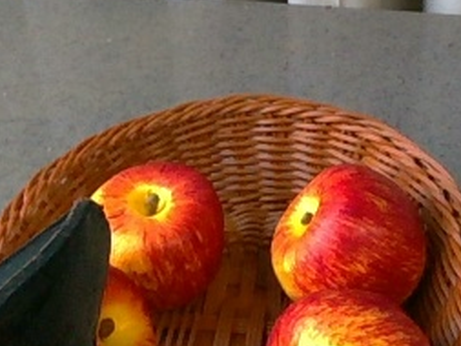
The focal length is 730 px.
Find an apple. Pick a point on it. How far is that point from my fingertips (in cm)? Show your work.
Where the fingertips would meet: pixel (393, 225), depth ≈ 10.2 cm
Apple: pixel (163, 208), depth ≈ 34.8 cm
Forward = object depth − fingertip depth = 34.8 − 10.2 = 24.6 cm
Right of the fingertips ≈ -8.9 cm
Down from the fingertips ≈ 4.4 cm
Distance = √(forward² + right² + down²) = √(24.6² + (-8.9)² + 4.4²) = 26.5 cm
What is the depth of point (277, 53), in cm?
62.8
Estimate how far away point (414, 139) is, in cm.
52.6
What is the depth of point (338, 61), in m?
0.618
